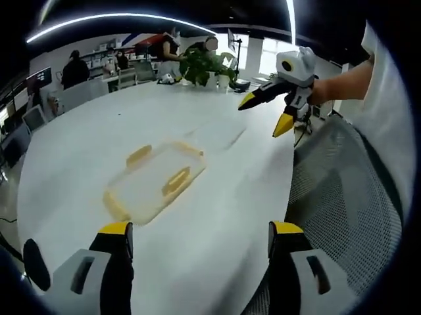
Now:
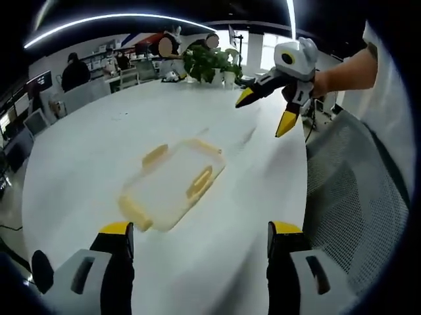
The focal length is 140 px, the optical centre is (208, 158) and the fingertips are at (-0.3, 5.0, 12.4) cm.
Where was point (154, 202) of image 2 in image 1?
[133, 199]
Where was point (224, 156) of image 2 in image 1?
[205, 158]
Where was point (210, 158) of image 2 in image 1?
[190, 159]
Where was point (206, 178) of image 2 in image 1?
[182, 178]
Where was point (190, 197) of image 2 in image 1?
[165, 195]
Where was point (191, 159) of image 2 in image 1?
[173, 160]
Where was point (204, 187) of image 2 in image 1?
[181, 187]
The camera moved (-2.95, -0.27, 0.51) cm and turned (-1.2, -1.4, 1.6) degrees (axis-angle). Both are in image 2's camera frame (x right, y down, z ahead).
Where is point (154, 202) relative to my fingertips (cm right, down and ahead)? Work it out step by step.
Same point in image 1: (133, 199)
Lens distortion: too large to triangulate
Depth ≈ 18.9 cm
Right of the camera ≈ -8.0 cm
Down from the camera ≈ 6.5 cm
From the fingertips = (right, down, depth) - fingertips = (-8.0, 6.5, 18.9) - (-0.3, 5.0, 12.4) = (-7.7, 1.5, 6.5) cm
Would closing now pinch that exact spot? no
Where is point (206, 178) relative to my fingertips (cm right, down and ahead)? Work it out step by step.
Same point in image 1: (182, 178)
Lens distortion: small
Without the rotation = (182, 178) rotated by (1.2, 1.4, -1.6) degrees = (186, 176)
Parallax in x = 186 - 206 = -20 px
Pixels from centre = 186 - 208 = -22 px
Depth = (focal length * move right - pixels from centre * move ahead) / parallax = (140 * (-2.95) - (-22) * 0.51) / (-20) = (-413 - (-11.22)) / (-20) = -401.78 / (-20) = 20.1 cm
Right of the camera = (x - centre x) * depth / focal length = (206 - 208) * 20.1 / 140 = -0.3 cm
Down from the camera = (y - centre y) * depth / focal length = (178 - 158) * 20.1 / 140 = 2.9 cm
From the fingertips = (right, down, depth) - fingertips = (-0.3, 2.9, 20.1) - (-0.3, 5.0, 12.4) = (0.0, -2.1, 7.7) cm
Would closing now pinch that exact spot? no
